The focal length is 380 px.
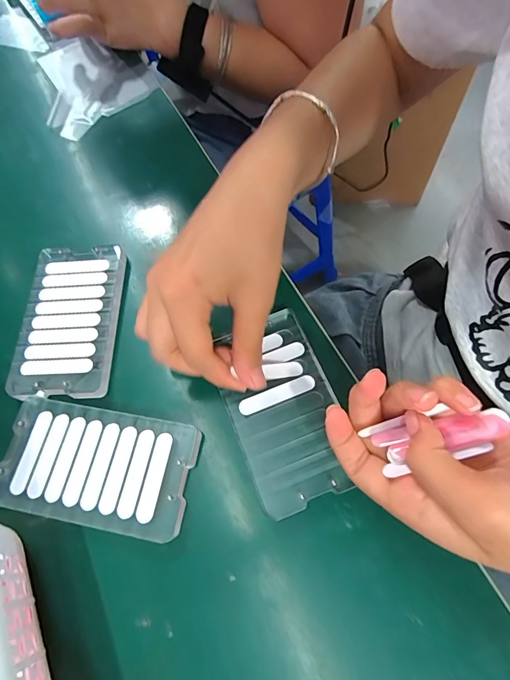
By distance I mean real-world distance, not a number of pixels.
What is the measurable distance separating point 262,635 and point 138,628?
0.228 ft

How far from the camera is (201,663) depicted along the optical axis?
0.662 feet

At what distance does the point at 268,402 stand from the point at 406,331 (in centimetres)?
19.0

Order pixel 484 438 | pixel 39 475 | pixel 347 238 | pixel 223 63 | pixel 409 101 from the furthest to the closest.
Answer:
pixel 347 238
pixel 223 63
pixel 409 101
pixel 39 475
pixel 484 438

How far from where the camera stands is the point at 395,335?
1.290 feet

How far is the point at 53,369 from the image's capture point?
26.5cm

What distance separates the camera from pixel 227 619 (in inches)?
8.22

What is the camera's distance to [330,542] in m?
0.219

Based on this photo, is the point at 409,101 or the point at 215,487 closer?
the point at 215,487

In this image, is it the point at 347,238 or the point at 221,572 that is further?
the point at 347,238

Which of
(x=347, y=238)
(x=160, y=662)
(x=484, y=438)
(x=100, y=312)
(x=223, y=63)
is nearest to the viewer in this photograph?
(x=484, y=438)

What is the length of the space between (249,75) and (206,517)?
459mm

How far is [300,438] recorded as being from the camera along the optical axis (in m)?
0.234

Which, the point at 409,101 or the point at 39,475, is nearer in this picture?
the point at 39,475

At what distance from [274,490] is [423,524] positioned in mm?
84

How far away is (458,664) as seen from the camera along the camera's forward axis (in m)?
0.192

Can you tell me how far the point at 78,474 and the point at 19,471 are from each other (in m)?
0.039

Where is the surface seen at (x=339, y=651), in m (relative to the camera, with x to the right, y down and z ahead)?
(0.044, 0.163, 0.198)

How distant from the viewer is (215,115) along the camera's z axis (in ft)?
1.936

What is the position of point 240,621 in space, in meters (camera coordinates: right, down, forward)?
(-0.008, 0.155, 0.208)

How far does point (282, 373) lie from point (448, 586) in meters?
0.148

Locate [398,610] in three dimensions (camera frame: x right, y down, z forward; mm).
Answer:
(77, 146, 204)

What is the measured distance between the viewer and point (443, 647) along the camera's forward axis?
0.641ft
